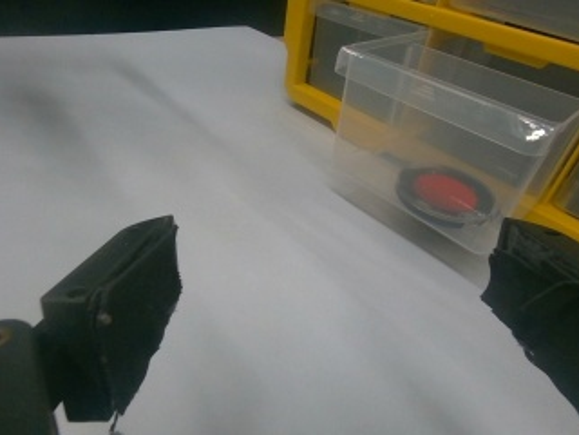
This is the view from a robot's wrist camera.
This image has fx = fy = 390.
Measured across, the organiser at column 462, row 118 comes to 4.5 inches.
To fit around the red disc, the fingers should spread 0.8 inches.
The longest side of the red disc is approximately 1.4 inches.
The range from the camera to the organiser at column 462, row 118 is 7.2 inches.
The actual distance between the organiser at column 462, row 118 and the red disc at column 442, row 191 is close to 1.9 inches.
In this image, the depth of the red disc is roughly 8.6 inches.
